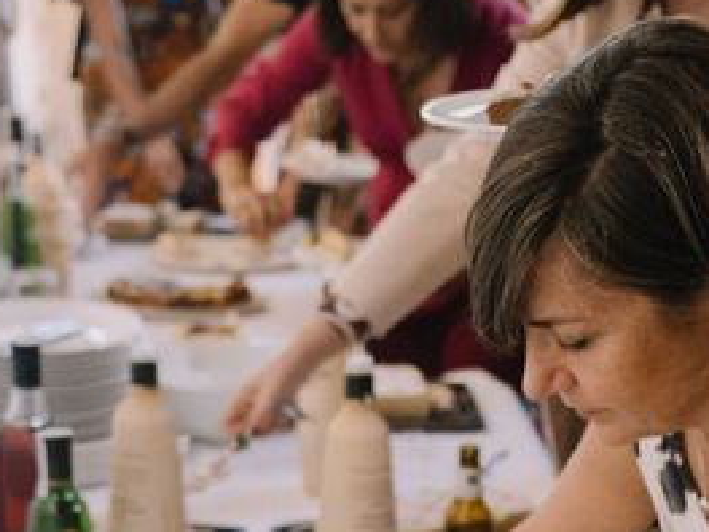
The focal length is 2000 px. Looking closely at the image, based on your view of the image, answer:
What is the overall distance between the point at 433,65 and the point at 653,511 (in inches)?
76.6

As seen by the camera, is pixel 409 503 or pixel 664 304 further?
pixel 409 503

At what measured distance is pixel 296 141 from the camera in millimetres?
5387

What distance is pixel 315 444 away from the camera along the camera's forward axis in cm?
273

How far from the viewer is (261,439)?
2.98m

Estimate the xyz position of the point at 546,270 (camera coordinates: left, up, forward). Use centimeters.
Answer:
(-15, 0, 153)

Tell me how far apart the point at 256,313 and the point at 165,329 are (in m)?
0.24

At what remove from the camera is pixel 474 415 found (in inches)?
119

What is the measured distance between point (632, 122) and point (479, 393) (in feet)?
5.60

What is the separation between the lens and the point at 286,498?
270 centimetres

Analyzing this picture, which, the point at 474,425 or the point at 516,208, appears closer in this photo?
the point at 516,208

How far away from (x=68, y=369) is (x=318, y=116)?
93.2 inches

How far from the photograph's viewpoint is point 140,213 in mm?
4588

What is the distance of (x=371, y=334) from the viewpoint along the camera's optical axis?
2.88 metres

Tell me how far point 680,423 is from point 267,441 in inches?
55.8

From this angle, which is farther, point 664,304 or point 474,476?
point 474,476

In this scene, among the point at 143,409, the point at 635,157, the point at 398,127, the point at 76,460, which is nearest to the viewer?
the point at 635,157

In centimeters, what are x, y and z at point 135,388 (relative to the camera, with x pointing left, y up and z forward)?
(25, -14, 230)

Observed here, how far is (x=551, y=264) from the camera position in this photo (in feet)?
5.01

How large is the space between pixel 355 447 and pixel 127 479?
268 millimetres

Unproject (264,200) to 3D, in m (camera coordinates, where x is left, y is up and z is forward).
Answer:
(0.20, 0.14, 4.41)

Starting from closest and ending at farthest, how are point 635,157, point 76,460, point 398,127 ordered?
point 635,157, point 76,460, point 398,127

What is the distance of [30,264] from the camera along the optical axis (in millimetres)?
3960
